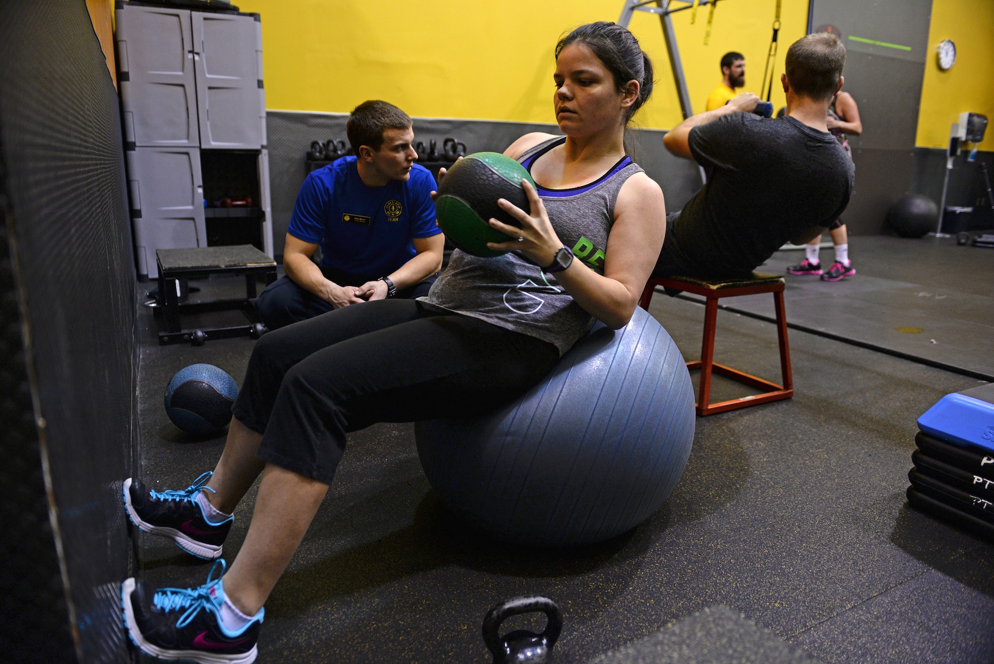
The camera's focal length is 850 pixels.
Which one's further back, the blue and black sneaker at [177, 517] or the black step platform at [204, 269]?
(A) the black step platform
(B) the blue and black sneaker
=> A
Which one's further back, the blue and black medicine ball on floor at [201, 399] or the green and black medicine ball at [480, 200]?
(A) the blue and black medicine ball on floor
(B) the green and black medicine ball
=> A
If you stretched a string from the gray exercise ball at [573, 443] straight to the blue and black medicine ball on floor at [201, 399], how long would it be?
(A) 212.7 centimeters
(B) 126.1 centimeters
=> B
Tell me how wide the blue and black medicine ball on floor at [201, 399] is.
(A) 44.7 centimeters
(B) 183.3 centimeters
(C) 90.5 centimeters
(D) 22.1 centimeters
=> D
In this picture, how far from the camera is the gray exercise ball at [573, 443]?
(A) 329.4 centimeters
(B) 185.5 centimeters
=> B
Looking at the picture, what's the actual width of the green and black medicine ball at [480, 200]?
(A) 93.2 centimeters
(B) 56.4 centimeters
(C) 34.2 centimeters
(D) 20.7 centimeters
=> D
